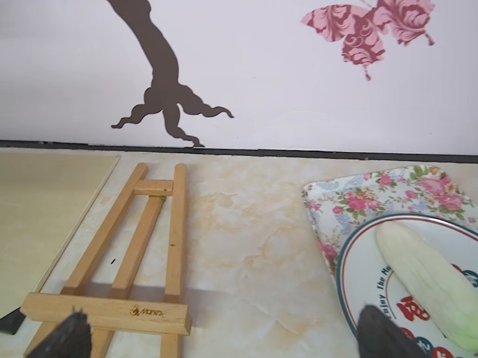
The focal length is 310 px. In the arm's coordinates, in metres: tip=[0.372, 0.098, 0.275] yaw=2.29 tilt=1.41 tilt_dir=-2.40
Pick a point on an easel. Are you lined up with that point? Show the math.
Easel: pixel (113, 314)
Going straight down, the gripper lands: below the picture
Error right in the picture: about -0.146 m
Error up in the picture: about 0.123 m
Picture right, in the arm's axes = (cos(yaw), sin(yaw)) = (cos(2.29), sin(2.29)) = (-0.659, 0.752)
Picture up, in the arm's axes = (-sin(yaw), cos(yaw)) = (-0.752, -0.659)
Move = error right * picture right + error up * picture up = -0.146 * (-0.659, 0.752) + 0.123 * (-0.752, -0.659) = (0.004, -0.191) m
New position = tip + move = (0.372, 0.098) + (0.004, -0.191) = (0.376, -0.093) m
Length of the move = sqrt(0.004^2 + (-0.191)^2) = 0.191 m
Lined up (within 0.02 m)? 0.191 >= 0.02, so no
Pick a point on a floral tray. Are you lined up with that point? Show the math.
Floral tray: pixel (343, 201)
Going straight down, the gripper lands: below the picture
Error right in the picture: about 0.144 m
Error up in the picture: about 0.285 m
Picture right, in the arm's axes = (cos(yaw), sin(yaw)) = (cos(2.29), sin(2.29)) = (-0.659, 0.752)
Picture up, in the arm's axes = (-sin(yaw), cos(yaw)) = (-0.752, -0.659)
Move = error right * picture right + error up * picture up = 0.144 * (-0.659, 0.752) + 0.285 * (-0.752, -0.659) = (-0.309, -0.080) m
New position = tip + move = (0.372, 0.098) + (-0.309, -0.080) = (0.063, 0.018) m
Length of the move = sqrt((-0.309)^2 + (-0.080)^2) = 0.319 m
Lined up (within 0.02 m)? 0.319 >= 0.02, so no
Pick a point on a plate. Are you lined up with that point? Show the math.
Plate: pixel (368, 283)
Going straight down, the gripper lands: below the picture
Error right in the picture: about 0.135 m
Error up in the picture: about 0.159 m
Picture right, in the arm's axes = (cos(yaw), sin(yaw)) = (cos(2.29), sin(2.29)) = (-0.659, 0.752)
Picture up, in the arm's axes = (-sin(yaw), cos(yaw)) = (-0.752, -0.659)
Move = error right * picture right + error up * picture up = 0.135 * (-0.659, 0.752) + 0.159 * (-0.752, -0.659) = (-0.209, -0.003) m
New position = tip + move = (0.372, 0.098) + (-0.209, -0.003) = (0.163, 0.095) m
Length of the move = sqrt((-0.209)^2 + (-0.003)^2) = 0.209 m
Lined up (within 0.02 m)? 0.209 >= 0.02, so no
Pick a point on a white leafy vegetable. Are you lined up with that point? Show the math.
White leafy vegetable: pixel (441, 289)
Going straight down, the gripper lands: below the picture
Error right in the picture: about 0.189 m
Error up in the picture: about 0.127 m
Picture right, in the arm's axes = (cos(yaw), sin(yaw)) = (cos(2.29), sin(2.29)) = (-0.659, 0.752)
Picture up, in the arm's axes = (-sin(yaw), cos(yaw)) = (-0.752, -0.659)
Move = error right * picture right + error up * picture up = 0.189 * (-0.659, 0.752) + 0.127 * (-0.752, -0.659) = (-0.220, 0.058) m
New position = tip + move = (0.372, 0.098) + (-0.220, 0.058) = (0.152, 0.156) m
Length of the move = sqrt((-0.220)^2 + 0.058^2) = 0.228 m
Lined up (within 0.02 m)? 0.228 >= 0.02, so no
